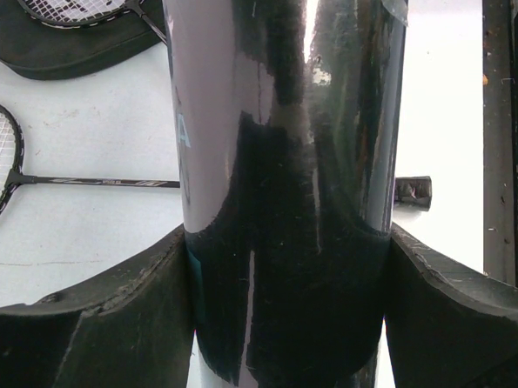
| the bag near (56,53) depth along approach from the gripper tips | 11.7 in |
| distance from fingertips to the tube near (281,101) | 3.0 in |
